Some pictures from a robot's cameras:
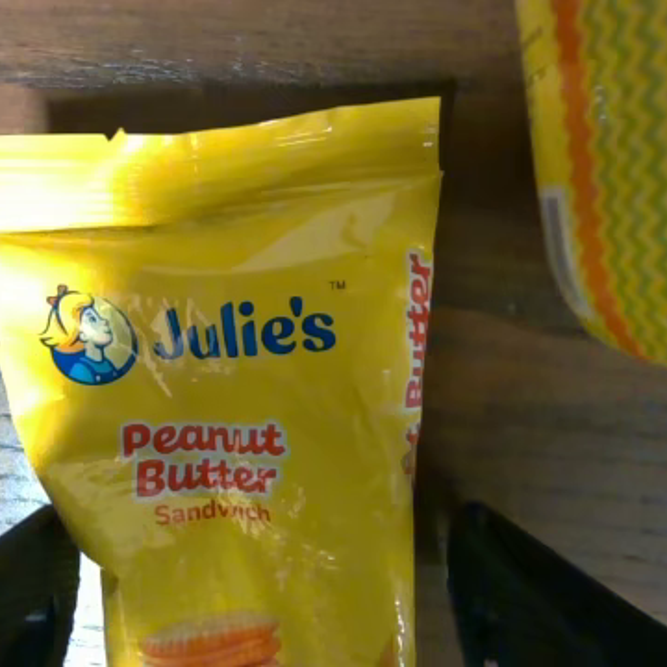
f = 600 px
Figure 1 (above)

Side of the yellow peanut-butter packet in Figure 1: left.
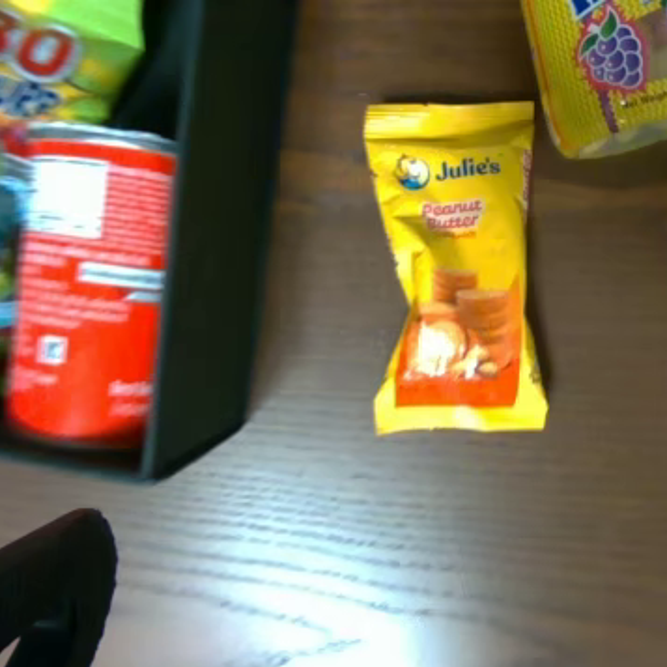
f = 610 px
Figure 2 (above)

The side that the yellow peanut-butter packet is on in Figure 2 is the right.
